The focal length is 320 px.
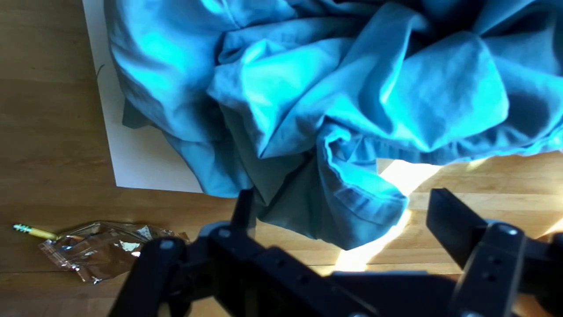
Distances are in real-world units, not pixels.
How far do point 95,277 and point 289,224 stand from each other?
29.2 cm

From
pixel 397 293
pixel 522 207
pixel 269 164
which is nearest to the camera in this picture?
pixel 397 293

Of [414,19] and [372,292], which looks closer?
[372,292]

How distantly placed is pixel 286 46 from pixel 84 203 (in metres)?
0.283

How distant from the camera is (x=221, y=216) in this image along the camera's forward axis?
0.372m

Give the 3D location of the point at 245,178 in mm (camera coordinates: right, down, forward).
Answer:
(-25, 11, 214)

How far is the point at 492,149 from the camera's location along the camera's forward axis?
0.523 ft

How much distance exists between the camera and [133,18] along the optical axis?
0.450 ft

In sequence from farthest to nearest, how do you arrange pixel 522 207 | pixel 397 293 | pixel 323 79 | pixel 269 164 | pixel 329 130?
pixel 522 207 > pixel 269 164 > pixel 323 79 > pixel 329 130 > pixel 397 293

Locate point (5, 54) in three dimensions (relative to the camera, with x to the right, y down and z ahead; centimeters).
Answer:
(-19.4, -7.4, 22.5)

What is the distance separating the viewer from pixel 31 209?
336mm

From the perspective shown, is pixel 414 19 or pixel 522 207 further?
pixel 522 207

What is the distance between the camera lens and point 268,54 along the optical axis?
17.2cm

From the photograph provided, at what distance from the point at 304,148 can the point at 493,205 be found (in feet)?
1.120

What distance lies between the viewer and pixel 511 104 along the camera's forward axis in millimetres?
144

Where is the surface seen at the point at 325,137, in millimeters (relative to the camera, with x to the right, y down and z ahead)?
(19, -11, 144)

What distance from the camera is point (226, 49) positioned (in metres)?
0.179

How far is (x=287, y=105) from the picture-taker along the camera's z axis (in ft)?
0.535

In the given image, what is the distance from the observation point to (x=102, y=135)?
280 millimetres

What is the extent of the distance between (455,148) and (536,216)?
365 mm

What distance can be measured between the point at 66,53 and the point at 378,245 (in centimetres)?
39.6

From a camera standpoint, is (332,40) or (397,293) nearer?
(397,293)

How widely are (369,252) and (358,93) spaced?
0.336 metres
